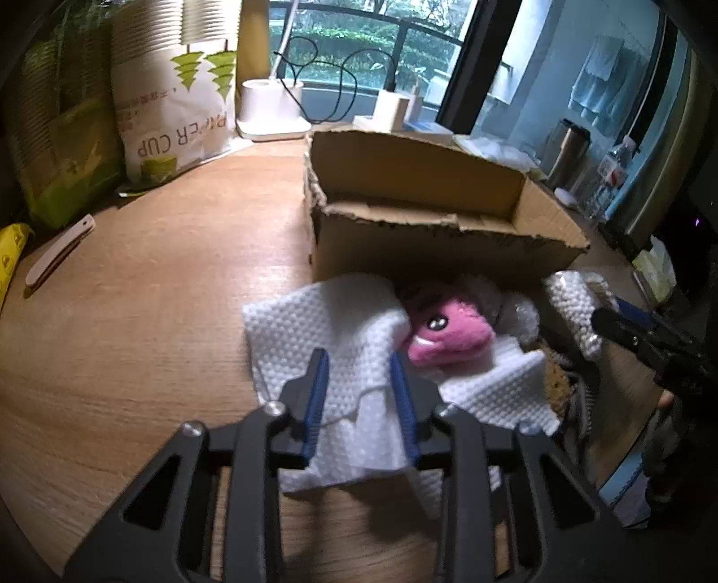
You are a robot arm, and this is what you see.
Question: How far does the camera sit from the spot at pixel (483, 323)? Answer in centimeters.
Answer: Roughly 14.0 centimeters.

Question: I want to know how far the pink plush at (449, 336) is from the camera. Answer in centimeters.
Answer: About 13.5 centimeters from the camera.

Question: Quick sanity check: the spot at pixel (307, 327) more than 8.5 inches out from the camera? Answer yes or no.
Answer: no

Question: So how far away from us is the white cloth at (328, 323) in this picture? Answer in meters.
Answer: 0.148 meters from the camera.

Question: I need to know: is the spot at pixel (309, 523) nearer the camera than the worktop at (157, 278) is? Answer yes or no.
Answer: yes

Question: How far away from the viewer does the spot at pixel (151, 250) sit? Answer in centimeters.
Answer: Its depth is about 17.0 centimeters.

